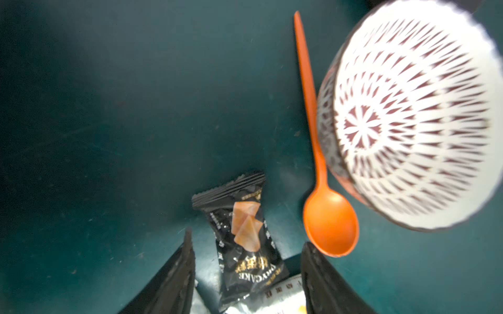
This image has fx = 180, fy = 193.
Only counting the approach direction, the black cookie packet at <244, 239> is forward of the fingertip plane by 0.8 in.
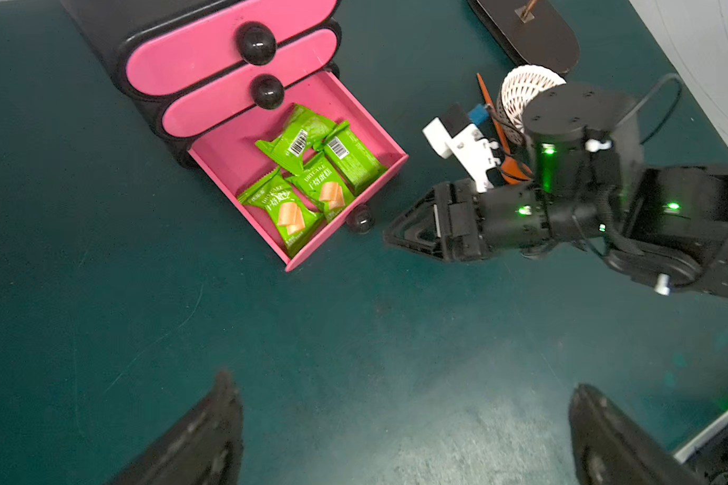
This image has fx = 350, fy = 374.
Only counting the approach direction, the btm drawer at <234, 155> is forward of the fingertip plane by 11.7 in.
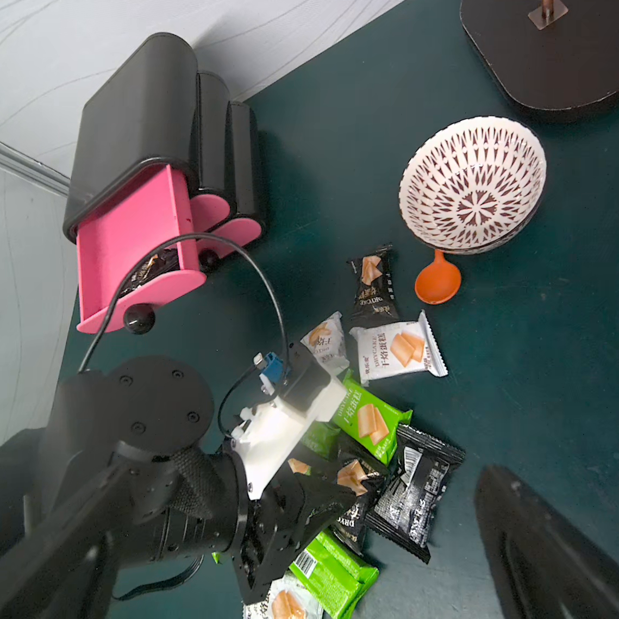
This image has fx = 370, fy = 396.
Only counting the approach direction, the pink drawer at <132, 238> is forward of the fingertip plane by 13.6 in.
